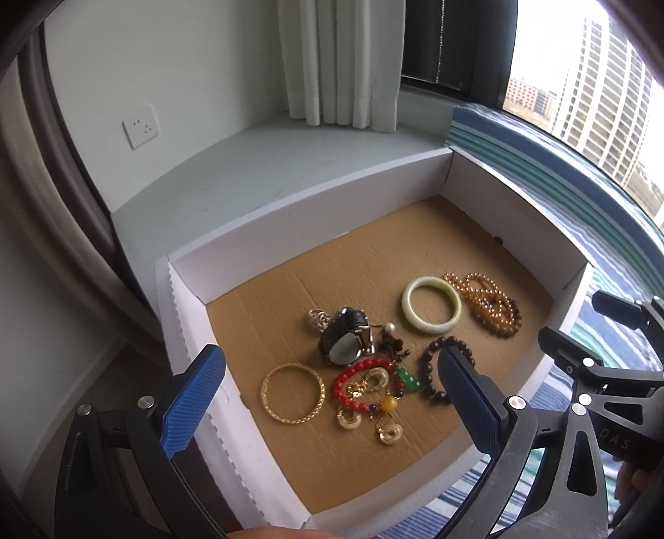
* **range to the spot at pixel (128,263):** 37.3 cm.
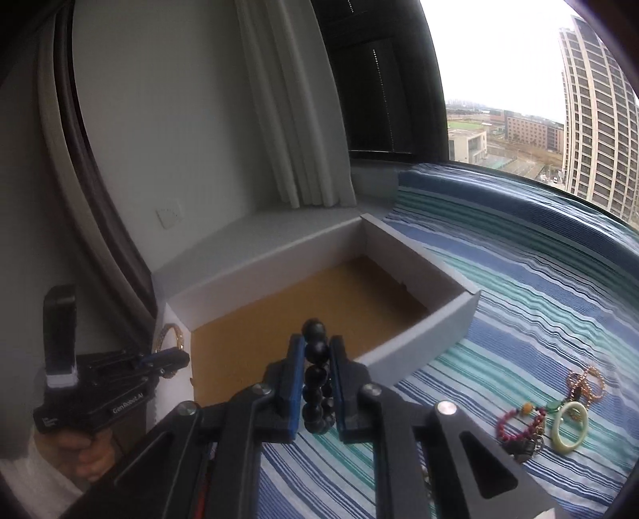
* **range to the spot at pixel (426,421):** 6.3 cm.
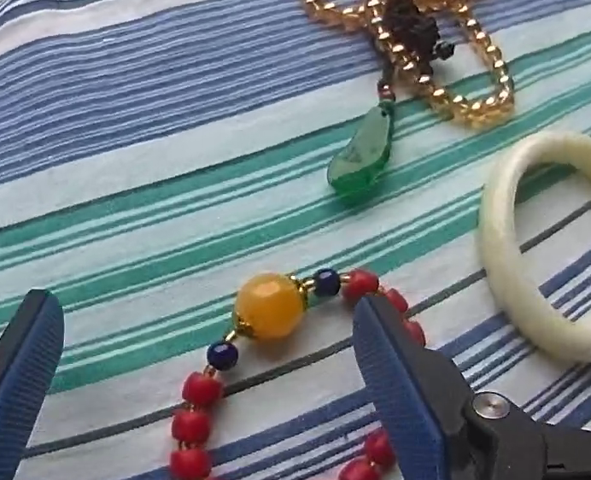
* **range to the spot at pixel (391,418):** 9.8 cm.
